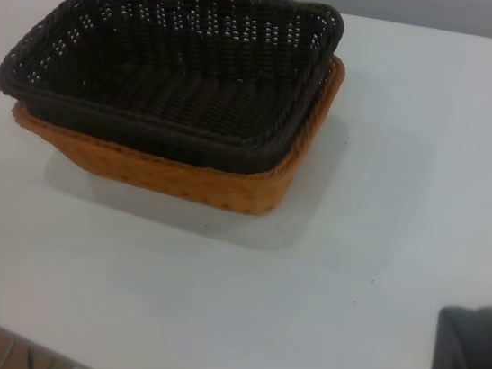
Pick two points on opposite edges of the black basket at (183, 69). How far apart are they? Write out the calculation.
True size ≈ 29.4 cm
Opposite edges: (18, 44), (314, 94)
Apparent size = sqrt((314 - 18)^2 + (94 - 44)^2) = 300 px
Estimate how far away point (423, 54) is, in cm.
70.2
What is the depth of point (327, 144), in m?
0.604
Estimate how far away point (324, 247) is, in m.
0.514
